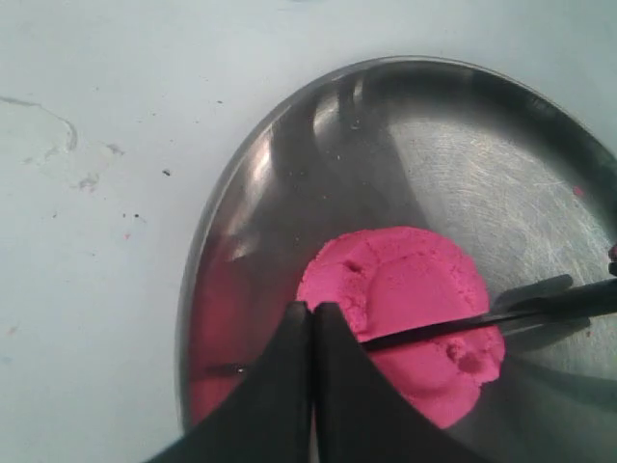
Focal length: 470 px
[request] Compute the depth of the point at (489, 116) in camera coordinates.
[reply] The depth is 0.248 m.
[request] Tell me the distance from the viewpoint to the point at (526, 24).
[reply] Approximately 0.299 m.
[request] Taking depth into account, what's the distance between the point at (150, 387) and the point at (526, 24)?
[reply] roughly 0.293 m
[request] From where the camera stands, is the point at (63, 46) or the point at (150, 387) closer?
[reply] That would be the point at (150, 387).
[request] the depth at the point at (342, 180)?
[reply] It's 0.206 m away.
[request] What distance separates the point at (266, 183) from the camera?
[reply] Roughly 0.186 m.
